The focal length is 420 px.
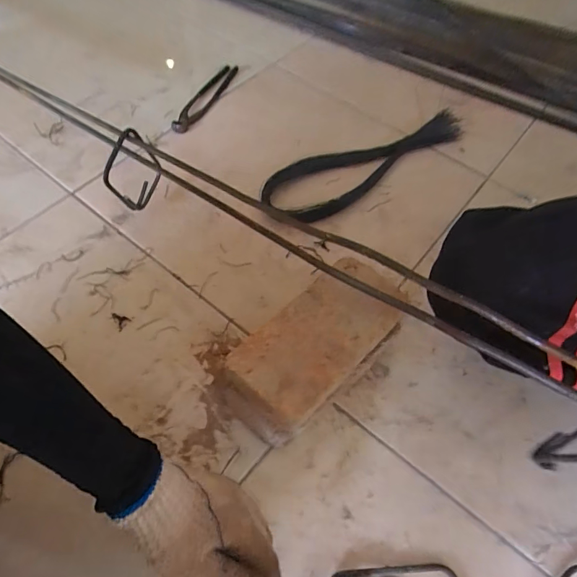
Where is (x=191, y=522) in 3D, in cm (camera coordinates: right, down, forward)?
(-7.8, 18.8, 34.1)

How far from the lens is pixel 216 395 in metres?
0.525

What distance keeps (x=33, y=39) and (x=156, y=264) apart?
68.3 cm

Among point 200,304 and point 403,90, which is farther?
point 403,90

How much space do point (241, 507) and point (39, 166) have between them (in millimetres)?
632

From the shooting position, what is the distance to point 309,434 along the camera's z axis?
0.508 m

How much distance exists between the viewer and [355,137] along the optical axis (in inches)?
31.87

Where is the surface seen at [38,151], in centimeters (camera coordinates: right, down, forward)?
(-43.4, -23.7, 73.6)

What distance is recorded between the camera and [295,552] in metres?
0.443

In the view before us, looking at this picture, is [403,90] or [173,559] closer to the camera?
[173,559]

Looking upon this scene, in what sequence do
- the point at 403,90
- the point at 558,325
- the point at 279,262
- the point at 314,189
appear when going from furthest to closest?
the point at 403,90
the point at 314,189
the point at 279,262
the point at 558,325

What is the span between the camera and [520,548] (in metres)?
0.460

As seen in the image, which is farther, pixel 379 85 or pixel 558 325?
pixel 379 85

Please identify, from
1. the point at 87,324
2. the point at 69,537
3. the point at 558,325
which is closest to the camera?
the point at 558,325

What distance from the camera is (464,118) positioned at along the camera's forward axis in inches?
32.22

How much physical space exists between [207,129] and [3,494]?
633 mm

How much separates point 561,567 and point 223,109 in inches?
32.99

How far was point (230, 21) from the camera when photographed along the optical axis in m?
0.920

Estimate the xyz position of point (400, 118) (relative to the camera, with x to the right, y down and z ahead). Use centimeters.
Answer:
(23.9, -36.2, 90.1)

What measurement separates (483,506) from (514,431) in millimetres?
102

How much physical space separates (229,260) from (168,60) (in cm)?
68.0

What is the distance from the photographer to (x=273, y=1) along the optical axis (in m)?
1.020

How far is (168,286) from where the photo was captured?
60.3cm
